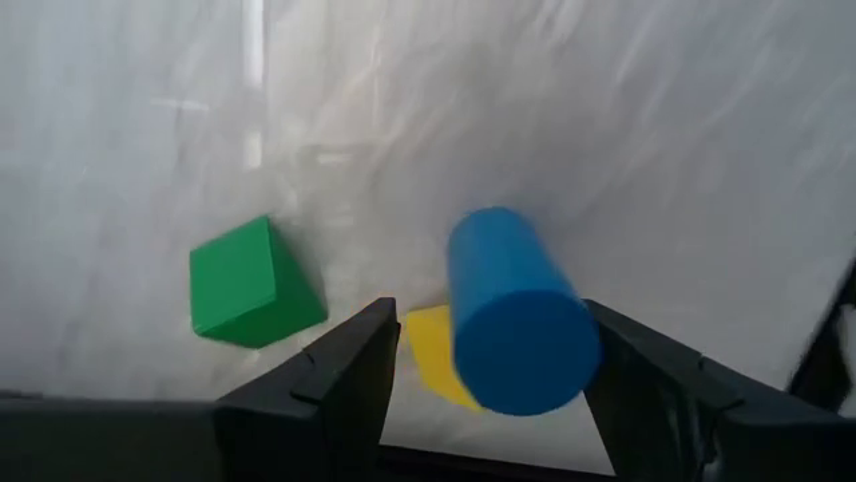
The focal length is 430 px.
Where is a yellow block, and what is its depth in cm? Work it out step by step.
Position in the image: (431, 352)
Edge pixels: (423, 309), (456, 404)
Size in pixels = √((456 - 423)² + (404 - 309)²) = 101 px
True size ≈ 3.4 cm
Depth = focal length · true size / size in pixels = 430 · 3.4 / 101 = 14.5 cm
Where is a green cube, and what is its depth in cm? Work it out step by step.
Position in the image: (252, 283)
Edge pixels: (223, 234), (271, 343)
Size in pixels = √((271 - 223)² + (343 - 234)²) = 119 px
True size ≈ 3.7 cm
Depth = focal length · true size / size in pixels = 430 · 3.7 / 119 = 13.4 cm
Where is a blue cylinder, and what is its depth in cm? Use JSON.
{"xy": [515, 315], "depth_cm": 8.2}
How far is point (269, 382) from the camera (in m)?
0.066
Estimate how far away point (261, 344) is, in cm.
14.0
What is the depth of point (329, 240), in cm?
14.0
